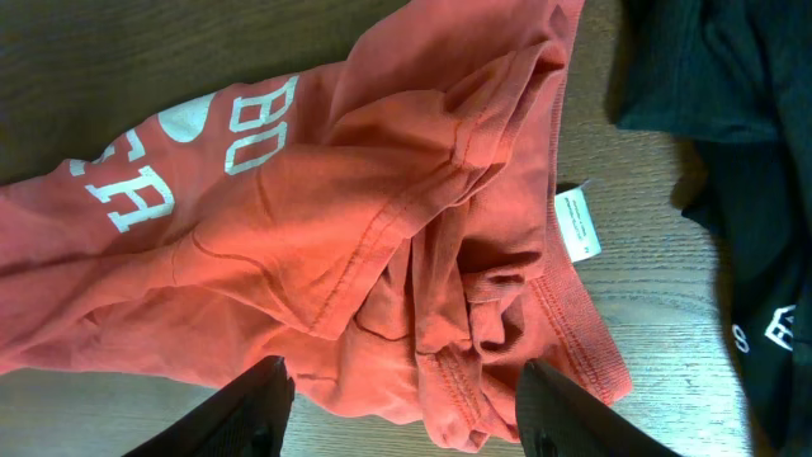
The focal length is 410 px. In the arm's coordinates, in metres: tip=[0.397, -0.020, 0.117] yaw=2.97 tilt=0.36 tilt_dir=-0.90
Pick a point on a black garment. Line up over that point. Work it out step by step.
Black garment: at (720, 71)
Going straight down, the gripper lands at: (454, 280)
Error right in the image ≈ 0.092 m
Error up in the image ≈ 0.081 m
Image right, in the arm's axes = (cos(yaw), sin(yaw)) = (cos(2.97), sin(2.97)) = (-0.985, 0.171)
Image up, in the arm's axes = (-sin(yaw), cos(yaw)) = (-0.171, -0.985)
Move = error right × image right + error up × image up = 0.092 × (-0.985, 0.171) + 0.081 × (-0.171, -0.985) = (-0.104, -0.064) m
Target = tip + move = (0.397, -0.020) + (-0.104, -0.064) = (0.293, -0.084) m
Length of the move = √((-0.104)² + (-0.064)²) = 0.122 m
Lined up before moving (within 0.02 m)? 0.122 ≥ 0.02, so no
